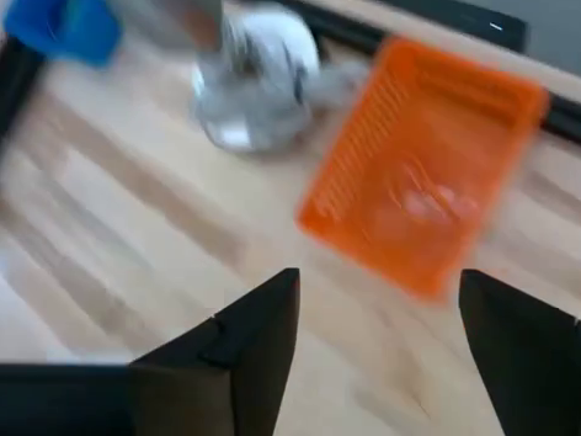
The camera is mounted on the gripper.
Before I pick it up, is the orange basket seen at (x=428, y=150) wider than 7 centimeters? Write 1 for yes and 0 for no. 1
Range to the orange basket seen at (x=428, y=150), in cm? 31.3 centimeters
